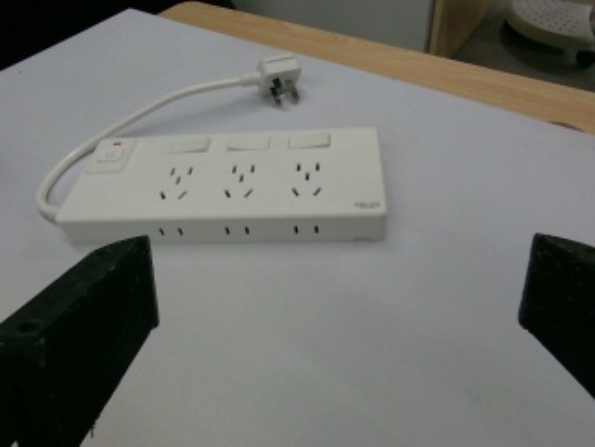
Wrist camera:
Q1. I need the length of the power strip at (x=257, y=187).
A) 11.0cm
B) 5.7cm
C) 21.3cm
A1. C)

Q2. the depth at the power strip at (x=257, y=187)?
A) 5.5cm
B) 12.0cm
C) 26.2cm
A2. C)

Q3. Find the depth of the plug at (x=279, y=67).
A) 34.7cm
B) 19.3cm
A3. A)

